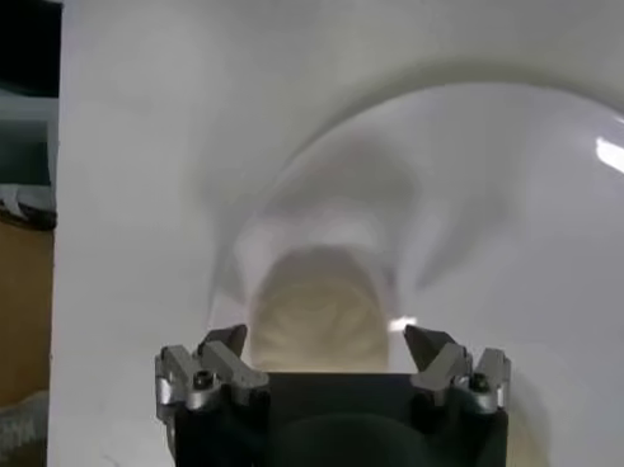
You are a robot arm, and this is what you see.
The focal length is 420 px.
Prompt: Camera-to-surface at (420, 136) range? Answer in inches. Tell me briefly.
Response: Estimated at 9.6 inches.

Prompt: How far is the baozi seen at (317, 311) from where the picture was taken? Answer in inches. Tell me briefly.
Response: Estimated at 10.1 inches.

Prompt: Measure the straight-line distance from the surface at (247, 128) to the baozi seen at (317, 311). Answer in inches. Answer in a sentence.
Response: It's about 4.9 inches.

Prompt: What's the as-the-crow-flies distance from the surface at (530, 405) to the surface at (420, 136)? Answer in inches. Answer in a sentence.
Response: The distance is about 7.0 inches.

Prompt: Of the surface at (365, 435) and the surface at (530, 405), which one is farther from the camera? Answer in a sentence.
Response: The surface at (530, 405) is further.

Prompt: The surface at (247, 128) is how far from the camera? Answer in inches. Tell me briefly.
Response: 10.7 inches or so.

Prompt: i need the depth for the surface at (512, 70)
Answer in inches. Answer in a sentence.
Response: The surface at (512, 70) sits about 10.4 inches away.

